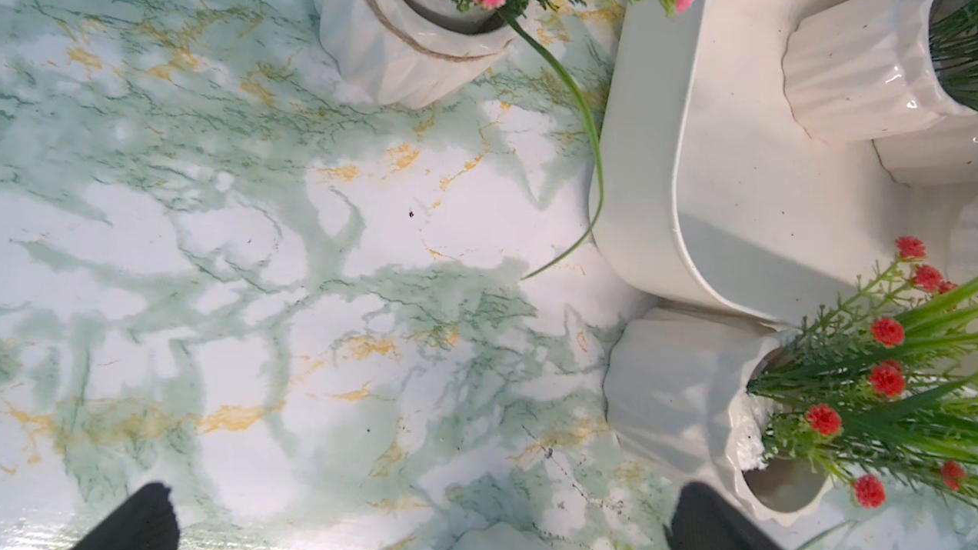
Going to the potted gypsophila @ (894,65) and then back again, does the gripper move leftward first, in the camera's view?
no
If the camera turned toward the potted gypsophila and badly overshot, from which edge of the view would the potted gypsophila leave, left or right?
left
